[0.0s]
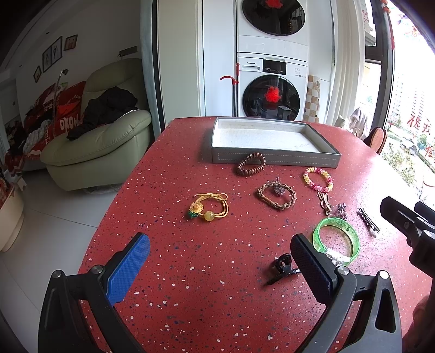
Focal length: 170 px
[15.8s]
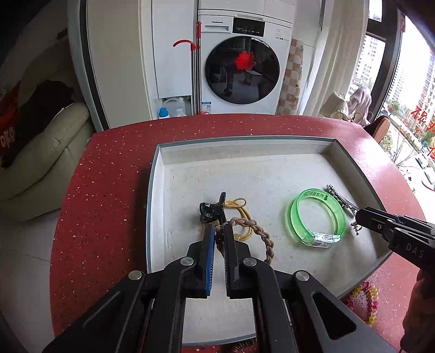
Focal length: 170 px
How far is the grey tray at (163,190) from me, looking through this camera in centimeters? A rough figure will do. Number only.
19
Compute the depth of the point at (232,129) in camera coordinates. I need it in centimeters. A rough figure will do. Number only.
29
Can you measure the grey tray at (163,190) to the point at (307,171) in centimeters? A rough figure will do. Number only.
21
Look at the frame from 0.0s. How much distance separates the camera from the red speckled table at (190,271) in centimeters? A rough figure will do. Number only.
17
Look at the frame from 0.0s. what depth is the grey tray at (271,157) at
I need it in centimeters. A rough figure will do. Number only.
32
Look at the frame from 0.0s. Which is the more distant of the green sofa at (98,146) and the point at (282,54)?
point at (282,54)
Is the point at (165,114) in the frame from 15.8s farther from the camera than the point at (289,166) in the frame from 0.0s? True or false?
true
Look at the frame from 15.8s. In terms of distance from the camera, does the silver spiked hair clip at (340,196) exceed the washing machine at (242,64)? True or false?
false
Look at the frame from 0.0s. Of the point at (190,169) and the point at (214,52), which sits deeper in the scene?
point at (214,52)
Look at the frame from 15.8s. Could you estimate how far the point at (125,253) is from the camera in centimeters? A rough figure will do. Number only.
15
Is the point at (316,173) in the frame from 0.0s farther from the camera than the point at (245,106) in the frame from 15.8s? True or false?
false
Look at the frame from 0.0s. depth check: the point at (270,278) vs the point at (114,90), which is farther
point at (114,90)
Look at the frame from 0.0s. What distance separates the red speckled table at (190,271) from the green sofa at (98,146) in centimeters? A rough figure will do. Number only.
100
